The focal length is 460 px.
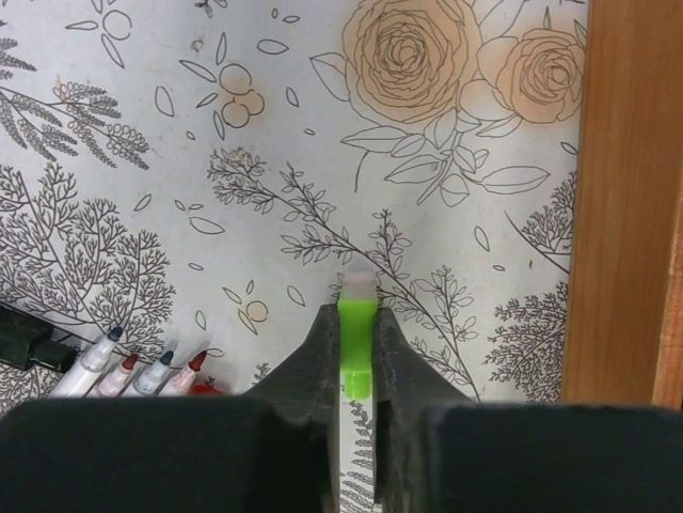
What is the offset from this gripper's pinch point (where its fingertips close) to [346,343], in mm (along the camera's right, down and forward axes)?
(-4, 3, -29)

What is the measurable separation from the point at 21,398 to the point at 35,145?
89mm

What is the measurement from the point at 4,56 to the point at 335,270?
0.117 meters

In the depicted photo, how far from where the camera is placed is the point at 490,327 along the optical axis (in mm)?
152

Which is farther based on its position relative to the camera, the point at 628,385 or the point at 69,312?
the point at 69,312

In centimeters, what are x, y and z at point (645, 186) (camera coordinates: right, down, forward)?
(7.3, -1.7, 10.8)

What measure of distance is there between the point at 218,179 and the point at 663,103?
11.9 centimetres

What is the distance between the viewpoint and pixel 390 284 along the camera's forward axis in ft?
0.492

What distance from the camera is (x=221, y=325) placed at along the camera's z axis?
0.156m

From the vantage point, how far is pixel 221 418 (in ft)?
0.112

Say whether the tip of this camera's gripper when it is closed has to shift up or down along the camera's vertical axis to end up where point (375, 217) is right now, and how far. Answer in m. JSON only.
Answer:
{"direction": "up", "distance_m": 0.031}

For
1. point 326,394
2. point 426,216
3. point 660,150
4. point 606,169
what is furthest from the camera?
point 426,216

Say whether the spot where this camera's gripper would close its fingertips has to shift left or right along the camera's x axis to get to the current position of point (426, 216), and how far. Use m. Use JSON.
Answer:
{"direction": "right", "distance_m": 0.021}

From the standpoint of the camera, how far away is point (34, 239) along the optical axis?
0.501 ft

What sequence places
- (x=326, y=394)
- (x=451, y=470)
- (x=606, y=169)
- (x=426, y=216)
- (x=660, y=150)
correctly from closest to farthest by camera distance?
(x=451, y=470), (x=326, y=394), (x=660, y=150), (x=606, y=169), (x=426, y=216)

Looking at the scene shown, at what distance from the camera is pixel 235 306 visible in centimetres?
15.4

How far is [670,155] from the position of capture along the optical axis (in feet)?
0.322

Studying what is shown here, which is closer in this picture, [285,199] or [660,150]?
[660,150]

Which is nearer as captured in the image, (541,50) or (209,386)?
(541,50)

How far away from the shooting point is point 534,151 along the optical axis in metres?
0.138

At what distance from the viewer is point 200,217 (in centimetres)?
14.8

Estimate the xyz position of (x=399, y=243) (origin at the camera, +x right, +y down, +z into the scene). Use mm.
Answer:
(19, -4, 147)

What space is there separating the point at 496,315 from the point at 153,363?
118 mm

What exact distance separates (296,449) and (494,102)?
0.121 m

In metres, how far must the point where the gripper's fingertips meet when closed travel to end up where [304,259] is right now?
0.025

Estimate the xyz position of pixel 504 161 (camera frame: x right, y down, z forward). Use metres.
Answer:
(0.050, -0.029, 0.139)

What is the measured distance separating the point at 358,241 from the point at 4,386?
0.443 feet
